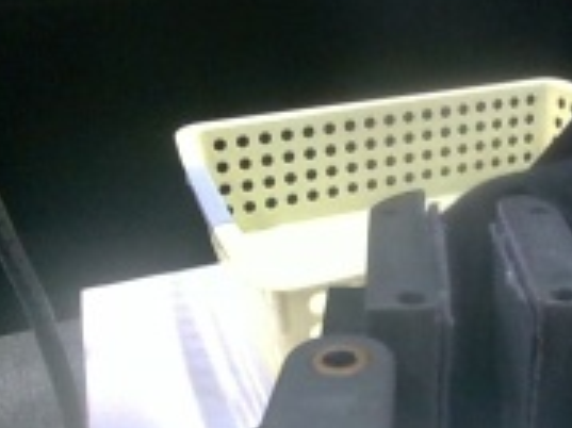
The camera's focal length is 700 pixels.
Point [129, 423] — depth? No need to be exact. I'd estimate 34 centimetres.
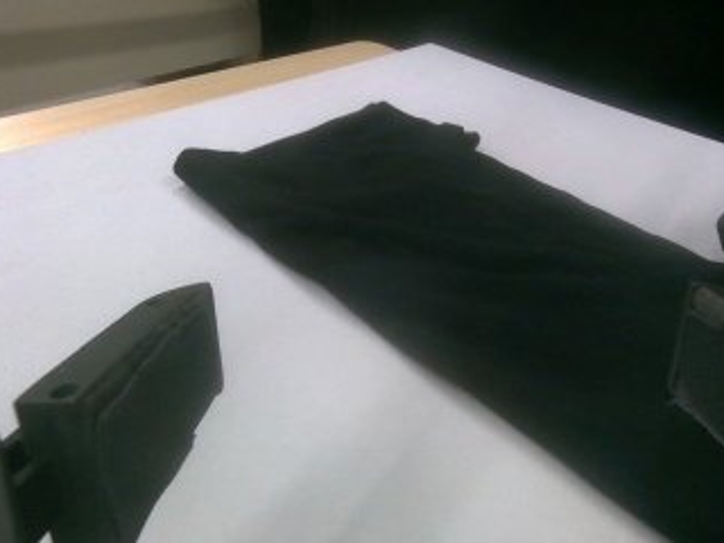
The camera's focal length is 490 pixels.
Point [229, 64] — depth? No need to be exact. I'd estimate 163 centimetres.
